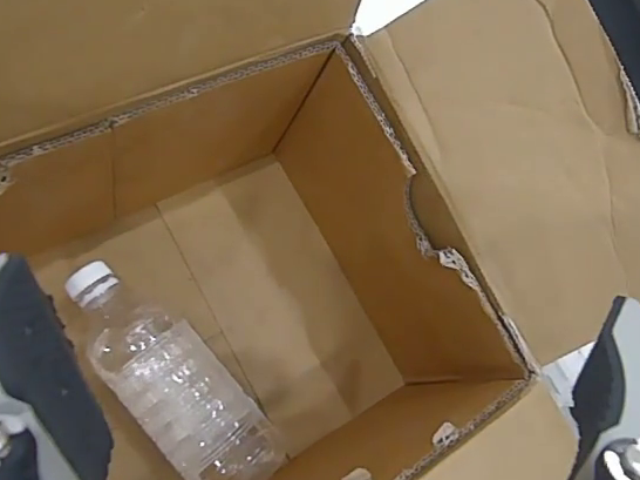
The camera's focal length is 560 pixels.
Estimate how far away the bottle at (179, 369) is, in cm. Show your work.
True span ≈ 6.5 cm
Opposite edges: (129, 410), (207, 347)
Apparent span = √((207 − 129)² + (410 − 347)²) = 100 px
Depth = focal length × true span / apparent span = 560 × 6.5 / 100 = 36.4 cm
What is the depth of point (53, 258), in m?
0.393
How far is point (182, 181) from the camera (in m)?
0.411
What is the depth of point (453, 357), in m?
0.395
